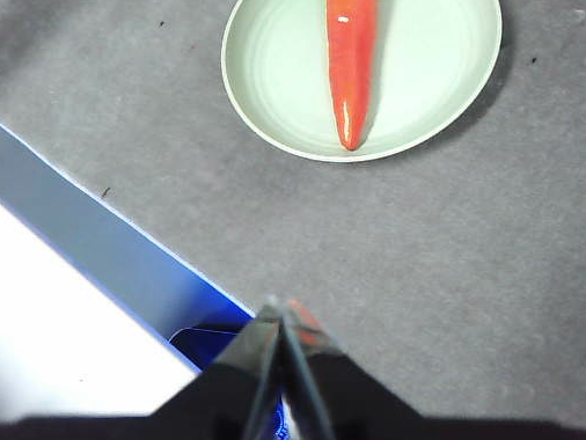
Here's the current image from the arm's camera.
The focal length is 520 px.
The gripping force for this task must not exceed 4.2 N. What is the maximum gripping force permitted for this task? 4.2 N
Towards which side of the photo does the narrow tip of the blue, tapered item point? It is red, not blue; downwards.
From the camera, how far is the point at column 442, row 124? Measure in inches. It's about 14 inches away.
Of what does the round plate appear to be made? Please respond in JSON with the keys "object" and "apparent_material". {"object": "round plate", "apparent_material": "ceramic or hard plastic"}
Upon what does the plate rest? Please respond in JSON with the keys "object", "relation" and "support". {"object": "plate", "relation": "on", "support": "grey surface"}
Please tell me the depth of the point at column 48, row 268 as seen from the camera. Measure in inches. Depth: 16 inches.
